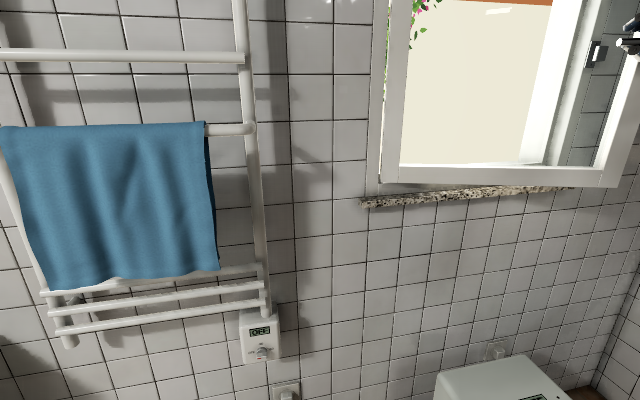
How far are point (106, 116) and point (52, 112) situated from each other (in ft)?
0.302

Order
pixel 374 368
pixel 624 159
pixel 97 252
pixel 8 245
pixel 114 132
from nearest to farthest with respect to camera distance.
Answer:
pixel 114 132
pixel 97 252
pixel 8 245
pixel 624 159
pixel 374 368

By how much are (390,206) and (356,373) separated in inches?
23.59

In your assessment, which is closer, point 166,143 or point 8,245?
point 166,143

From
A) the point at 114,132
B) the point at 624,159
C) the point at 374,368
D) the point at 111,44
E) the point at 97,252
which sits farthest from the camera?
the point at 374,368

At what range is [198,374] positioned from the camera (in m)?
0.866

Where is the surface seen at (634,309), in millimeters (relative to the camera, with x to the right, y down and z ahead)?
(1226, 427, 1167)

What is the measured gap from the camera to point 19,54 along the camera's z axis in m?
0.470

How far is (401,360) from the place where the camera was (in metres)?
1.032

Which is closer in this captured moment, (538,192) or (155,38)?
(155,38)

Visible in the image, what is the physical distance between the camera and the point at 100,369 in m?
0.791

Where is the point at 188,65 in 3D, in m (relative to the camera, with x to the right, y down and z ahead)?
(-0.266, -0.272, 0.606)

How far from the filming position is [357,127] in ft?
2.376

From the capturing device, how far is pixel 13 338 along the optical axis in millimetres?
713

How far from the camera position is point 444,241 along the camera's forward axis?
899 mm

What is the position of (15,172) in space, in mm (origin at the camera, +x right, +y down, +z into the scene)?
(-461, -42, 453)

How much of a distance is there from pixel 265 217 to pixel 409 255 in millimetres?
442

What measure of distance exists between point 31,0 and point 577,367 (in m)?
2.078

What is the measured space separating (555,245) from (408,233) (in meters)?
0.561

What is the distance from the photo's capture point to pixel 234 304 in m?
0.710

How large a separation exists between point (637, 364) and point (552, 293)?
1.669ft

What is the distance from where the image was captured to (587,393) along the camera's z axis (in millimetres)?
1318

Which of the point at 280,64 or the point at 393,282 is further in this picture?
the point at 393,282
